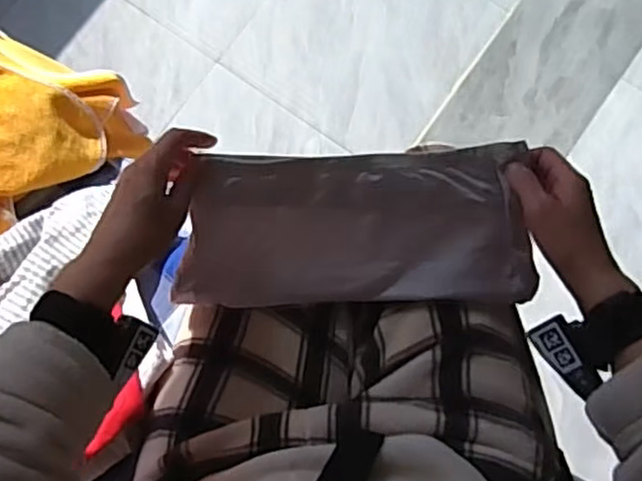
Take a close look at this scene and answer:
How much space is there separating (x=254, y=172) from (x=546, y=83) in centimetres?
87.2

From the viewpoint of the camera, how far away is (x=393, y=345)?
62.6 centimetres

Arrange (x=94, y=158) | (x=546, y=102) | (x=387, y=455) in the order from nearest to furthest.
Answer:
(x=387, y=455), (x=94, y=158), (x=546, y=102)

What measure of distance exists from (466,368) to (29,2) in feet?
3.822

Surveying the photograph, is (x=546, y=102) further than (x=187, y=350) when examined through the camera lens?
Yes

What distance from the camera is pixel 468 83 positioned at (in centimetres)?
128.2

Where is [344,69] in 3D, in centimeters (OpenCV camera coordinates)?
(4.5, -32.9, 129.5)

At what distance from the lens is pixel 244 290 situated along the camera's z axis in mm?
618

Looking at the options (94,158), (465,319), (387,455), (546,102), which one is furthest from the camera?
(546,102)

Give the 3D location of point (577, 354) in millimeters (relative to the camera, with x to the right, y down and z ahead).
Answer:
(195, 87, 524)

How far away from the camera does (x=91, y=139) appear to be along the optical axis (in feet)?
2.485

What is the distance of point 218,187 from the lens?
583mm

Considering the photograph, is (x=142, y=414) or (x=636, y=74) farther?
(x=636, y=74)

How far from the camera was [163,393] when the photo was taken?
63.1 centimetres

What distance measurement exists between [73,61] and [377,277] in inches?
37.02

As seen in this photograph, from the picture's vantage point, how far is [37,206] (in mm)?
724

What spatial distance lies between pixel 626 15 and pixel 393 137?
0.501m

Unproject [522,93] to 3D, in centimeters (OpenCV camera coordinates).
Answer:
(37.5, -27.5, 127.5)

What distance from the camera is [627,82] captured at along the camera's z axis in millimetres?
1275

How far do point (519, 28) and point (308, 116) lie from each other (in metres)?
0.437

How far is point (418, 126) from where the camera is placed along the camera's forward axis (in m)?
1.271

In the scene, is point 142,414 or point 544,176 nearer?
point 544,176

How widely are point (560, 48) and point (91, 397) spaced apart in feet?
3.728
